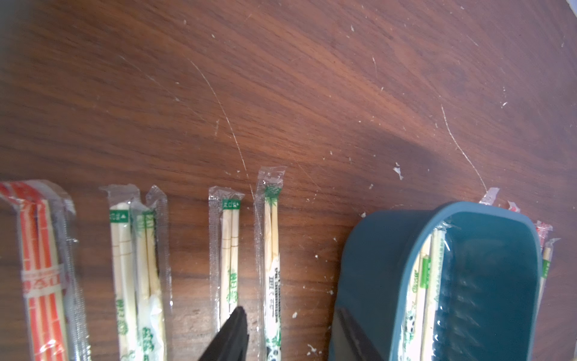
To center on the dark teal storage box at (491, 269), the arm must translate right.
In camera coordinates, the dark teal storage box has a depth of 18cm.
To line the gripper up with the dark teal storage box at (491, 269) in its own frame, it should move 18cm right and 5cm down.
